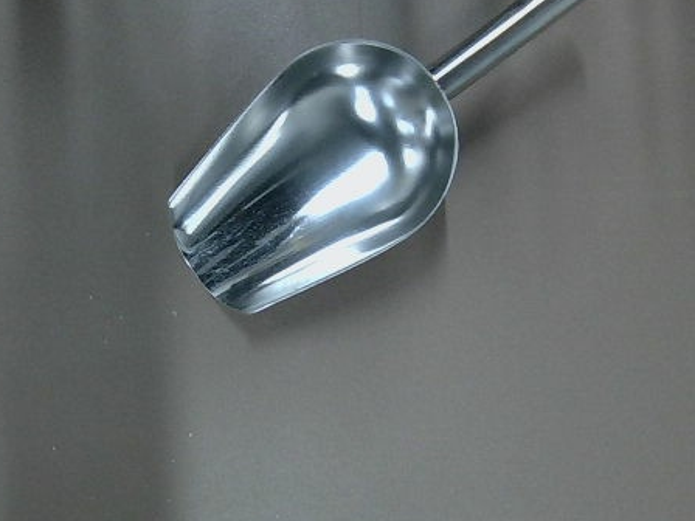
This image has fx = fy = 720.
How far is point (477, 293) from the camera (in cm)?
37.2
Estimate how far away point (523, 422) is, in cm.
37.2
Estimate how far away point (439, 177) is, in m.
0.333
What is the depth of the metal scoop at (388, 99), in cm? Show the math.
Actual size ≈ 8.0 cm
Endpoints: (332, 43), (455, 166)
Size in the image = √((455 - 332)² + (166 - 43)²) = 174 px
Depth = focal length · actual size / size in the image = 720 · 8.0 / 174 = 33.1 cm
